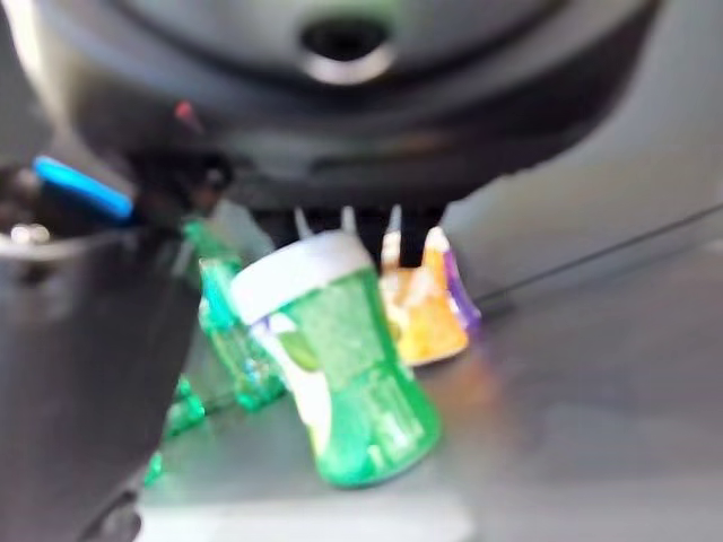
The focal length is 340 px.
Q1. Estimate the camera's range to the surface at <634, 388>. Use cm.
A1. 8.4cm

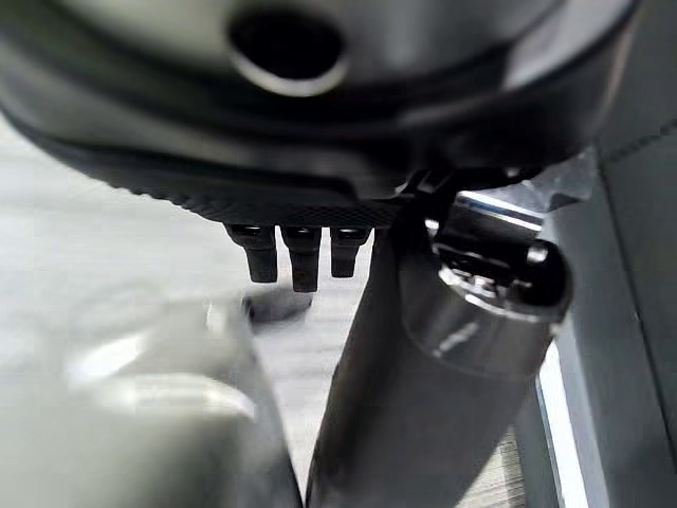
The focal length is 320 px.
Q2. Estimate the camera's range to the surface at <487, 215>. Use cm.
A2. 6.2cm

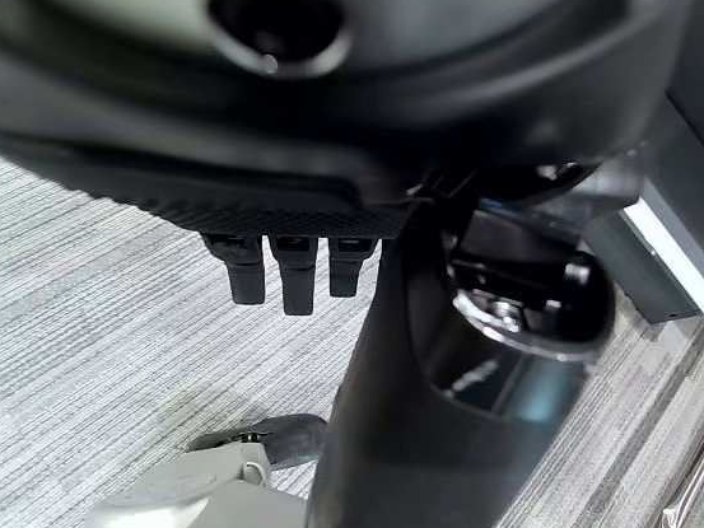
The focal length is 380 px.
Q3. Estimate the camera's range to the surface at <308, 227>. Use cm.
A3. 9.0cm

